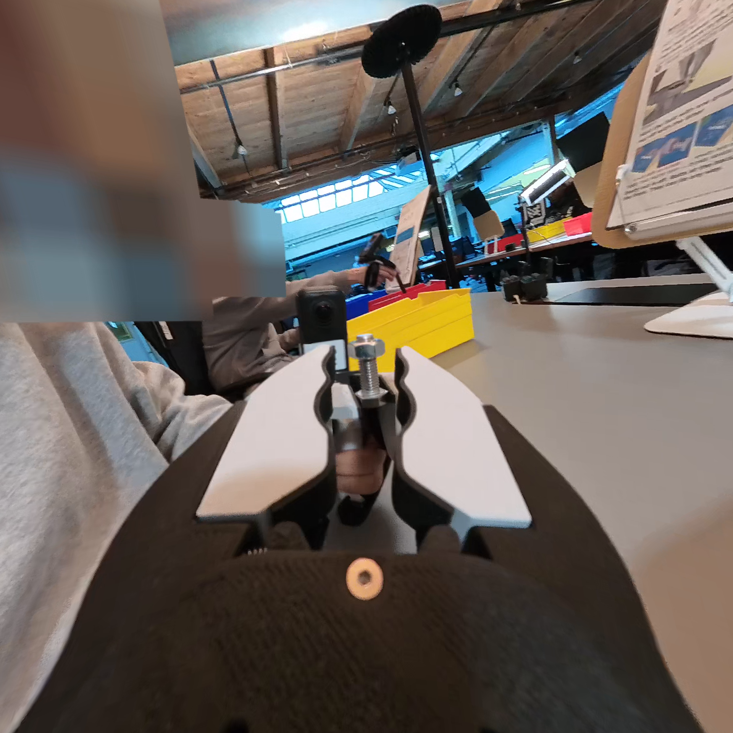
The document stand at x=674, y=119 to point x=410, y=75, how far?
171.2 centimeters.
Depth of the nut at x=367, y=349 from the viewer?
14.6 centimeters.
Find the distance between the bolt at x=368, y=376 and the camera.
15.4 centimeters.
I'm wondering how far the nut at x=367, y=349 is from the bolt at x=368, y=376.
1.6 centimeters.
